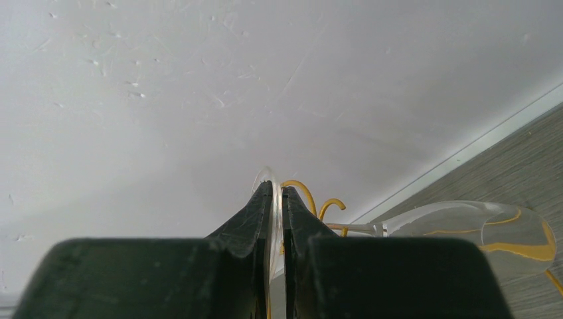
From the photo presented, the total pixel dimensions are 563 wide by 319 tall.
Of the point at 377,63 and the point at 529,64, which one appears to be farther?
the point at 529,64

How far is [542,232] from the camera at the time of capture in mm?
352

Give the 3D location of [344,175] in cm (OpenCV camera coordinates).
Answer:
(10.2, 2.6, 47.8)

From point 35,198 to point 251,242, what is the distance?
46.7 centimetres

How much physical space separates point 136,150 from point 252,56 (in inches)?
7.60

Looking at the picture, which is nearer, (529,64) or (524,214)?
(529,64)

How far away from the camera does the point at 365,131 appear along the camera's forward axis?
40.1 centimetres

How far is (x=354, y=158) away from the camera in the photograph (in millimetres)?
445

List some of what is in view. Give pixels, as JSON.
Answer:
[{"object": "wine glass", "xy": [465, 229]}]

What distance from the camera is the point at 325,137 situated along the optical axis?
0.40 m

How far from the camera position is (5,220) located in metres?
0.43

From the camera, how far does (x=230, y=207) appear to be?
1.626 ft

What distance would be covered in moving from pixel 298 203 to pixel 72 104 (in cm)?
29.6

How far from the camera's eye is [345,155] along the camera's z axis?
0.43 metres

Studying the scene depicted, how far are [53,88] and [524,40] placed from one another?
0.50m

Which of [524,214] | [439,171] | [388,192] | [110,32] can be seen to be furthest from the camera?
[388,192]

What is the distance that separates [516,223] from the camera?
0.38m

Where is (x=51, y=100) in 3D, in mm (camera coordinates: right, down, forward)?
(-234, -61, 287)
